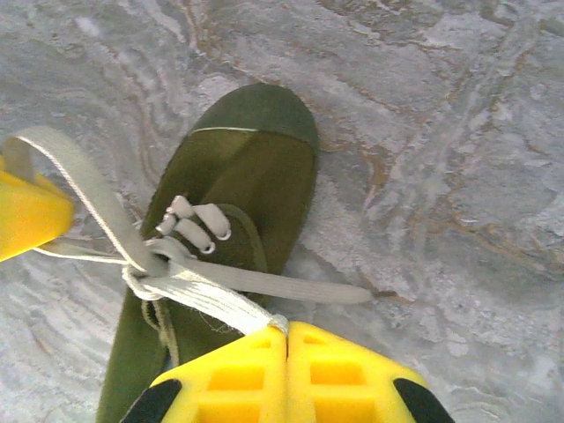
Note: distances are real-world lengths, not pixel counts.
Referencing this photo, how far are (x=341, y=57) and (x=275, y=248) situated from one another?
0.160 metres

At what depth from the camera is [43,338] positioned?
24.8cm

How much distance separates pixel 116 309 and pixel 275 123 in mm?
172

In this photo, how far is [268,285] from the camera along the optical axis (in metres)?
0.178

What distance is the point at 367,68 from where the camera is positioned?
25.7cm

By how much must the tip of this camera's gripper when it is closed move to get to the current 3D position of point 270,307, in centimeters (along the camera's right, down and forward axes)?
(-0.9, 2.8, 13.4)

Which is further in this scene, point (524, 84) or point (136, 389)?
point (524, 84)

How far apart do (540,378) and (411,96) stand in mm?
192

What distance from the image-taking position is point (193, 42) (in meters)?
0.290

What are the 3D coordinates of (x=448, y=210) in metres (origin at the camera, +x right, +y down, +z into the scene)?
(0.108, -0.001, 0.223)

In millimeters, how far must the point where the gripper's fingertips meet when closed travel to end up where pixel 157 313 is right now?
114

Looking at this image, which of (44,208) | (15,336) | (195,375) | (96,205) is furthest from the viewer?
(15,336)

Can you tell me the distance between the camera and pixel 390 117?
24.5 centimetres

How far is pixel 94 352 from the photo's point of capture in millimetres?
239

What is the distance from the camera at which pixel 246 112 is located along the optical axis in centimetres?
22.1

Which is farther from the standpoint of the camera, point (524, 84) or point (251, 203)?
point (524, 84)

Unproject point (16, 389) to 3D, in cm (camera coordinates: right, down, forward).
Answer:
(-18.9, 12.6, 24.2)

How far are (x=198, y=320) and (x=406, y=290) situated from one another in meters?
0.127

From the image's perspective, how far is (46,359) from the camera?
0.244m

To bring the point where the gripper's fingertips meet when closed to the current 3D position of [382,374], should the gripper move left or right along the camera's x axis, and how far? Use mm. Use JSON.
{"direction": "right", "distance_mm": 18}

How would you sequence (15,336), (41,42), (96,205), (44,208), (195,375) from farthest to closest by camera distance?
(41,42), (15,336), (44,208), (96,205), (195,375)

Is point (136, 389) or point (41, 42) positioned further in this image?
point (41, 42)

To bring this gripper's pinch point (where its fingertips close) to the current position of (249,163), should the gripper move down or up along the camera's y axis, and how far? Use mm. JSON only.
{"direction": "up", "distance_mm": 64}

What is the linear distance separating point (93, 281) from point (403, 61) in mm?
281

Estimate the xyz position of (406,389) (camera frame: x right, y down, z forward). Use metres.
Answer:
(0.022, 0.031, 0.060)

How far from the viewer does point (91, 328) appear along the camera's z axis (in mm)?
244

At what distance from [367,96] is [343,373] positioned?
0.221 meters
